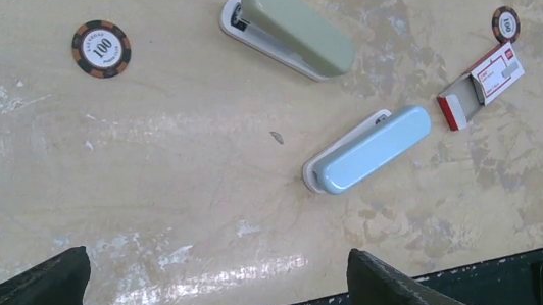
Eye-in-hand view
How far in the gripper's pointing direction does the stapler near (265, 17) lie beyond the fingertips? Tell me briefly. The axial distance from the jaws to the stapler near (265, 17) is 8.1 in.
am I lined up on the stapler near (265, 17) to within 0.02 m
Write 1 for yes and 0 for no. 0
